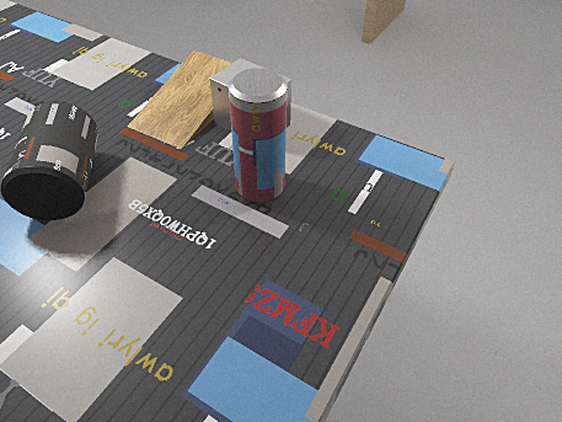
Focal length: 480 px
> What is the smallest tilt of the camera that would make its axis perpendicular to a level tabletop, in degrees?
Approximately 42 deg.
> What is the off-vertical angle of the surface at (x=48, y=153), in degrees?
Approximately 71 deg.
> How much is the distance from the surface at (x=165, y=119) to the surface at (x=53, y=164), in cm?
Approximately 17.6 cm.
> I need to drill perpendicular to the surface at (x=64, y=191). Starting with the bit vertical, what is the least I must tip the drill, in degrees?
Approximately 90 deg.
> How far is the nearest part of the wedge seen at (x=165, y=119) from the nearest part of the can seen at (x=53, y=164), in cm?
Approximately 5.4 cm.
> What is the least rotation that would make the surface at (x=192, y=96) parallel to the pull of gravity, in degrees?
Approximately 76 deg.
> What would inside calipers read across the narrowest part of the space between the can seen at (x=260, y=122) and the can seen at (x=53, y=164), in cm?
Approximately 14.8 cm.
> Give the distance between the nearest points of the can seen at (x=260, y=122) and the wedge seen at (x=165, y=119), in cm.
Approximately 8.7 cm.
